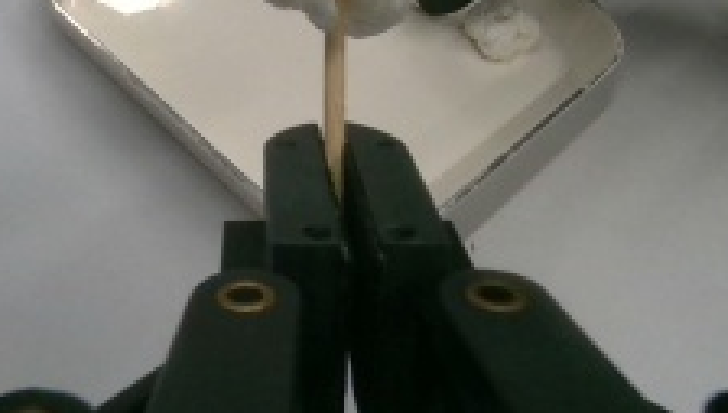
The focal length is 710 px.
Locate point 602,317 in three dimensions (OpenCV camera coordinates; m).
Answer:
(0.057, 0.026, 0.186)

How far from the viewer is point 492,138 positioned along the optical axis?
21.5 cm

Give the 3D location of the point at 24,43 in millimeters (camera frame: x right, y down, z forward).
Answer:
(-101, -48, 194)

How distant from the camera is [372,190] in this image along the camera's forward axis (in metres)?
0.09

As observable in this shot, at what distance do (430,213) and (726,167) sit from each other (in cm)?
18.2

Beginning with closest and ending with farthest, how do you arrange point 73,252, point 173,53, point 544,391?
1. point 544,391
2. point 73,252
3. point 173,53

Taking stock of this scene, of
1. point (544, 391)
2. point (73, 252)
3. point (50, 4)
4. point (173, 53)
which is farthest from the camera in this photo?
point (173, 53)

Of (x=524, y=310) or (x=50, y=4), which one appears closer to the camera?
(x=524, y=310)

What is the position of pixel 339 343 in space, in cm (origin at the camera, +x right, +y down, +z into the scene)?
(-0.3, 1.5, 8.0)

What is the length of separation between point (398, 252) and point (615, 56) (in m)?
0.17

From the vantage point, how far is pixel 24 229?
0.16 meters

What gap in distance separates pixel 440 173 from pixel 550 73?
0.07 meters

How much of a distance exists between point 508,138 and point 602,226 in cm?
3.5

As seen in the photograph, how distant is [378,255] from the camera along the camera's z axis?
79 mm

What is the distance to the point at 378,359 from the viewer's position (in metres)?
0.08

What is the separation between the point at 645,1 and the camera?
0.29m

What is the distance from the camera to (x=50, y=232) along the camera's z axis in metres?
0.16

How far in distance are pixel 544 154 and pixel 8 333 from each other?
0.508 ft

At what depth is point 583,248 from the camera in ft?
0.65

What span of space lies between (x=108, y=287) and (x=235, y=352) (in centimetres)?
10.3

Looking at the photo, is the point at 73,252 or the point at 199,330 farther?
the point at 73,252

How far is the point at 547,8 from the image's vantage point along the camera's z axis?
252mm

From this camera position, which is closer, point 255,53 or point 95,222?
point 95,222
